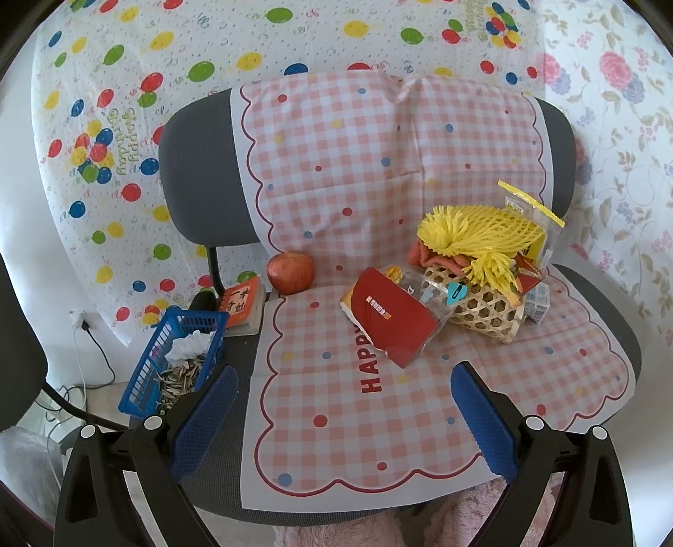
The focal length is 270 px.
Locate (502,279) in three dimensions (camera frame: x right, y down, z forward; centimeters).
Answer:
(18.6, 0.4, 26.3)

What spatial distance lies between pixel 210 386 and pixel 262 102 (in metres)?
0.418

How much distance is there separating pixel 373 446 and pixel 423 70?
2.212 ft

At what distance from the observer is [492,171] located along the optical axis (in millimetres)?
397

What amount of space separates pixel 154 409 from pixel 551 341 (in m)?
0.559

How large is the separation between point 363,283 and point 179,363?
0.283 metres

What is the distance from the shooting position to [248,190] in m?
0.401

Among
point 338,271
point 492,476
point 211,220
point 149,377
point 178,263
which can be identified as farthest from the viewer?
point 178,263

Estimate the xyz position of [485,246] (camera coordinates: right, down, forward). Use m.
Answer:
(0.166, -0.033, 0.270)

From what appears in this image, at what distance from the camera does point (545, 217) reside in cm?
26.9

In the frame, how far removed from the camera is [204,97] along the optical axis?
14.06 inches

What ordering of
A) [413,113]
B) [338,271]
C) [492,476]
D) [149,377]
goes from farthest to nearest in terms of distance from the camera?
[338,271]
[413,113]
[149,377]
[492,476]

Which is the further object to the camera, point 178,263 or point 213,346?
point 178,263

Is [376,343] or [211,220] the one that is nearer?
[376,343]

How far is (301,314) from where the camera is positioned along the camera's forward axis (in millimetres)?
408

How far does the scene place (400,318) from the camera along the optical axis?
12.69 inches

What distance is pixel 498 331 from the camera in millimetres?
283

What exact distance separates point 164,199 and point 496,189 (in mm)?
665

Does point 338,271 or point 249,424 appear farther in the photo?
point 338,271

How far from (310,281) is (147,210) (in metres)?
0.406

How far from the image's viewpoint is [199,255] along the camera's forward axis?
58.2 centimetres

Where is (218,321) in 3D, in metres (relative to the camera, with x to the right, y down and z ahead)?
(-0.157, 0.062, 0.332)

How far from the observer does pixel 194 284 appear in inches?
24.50
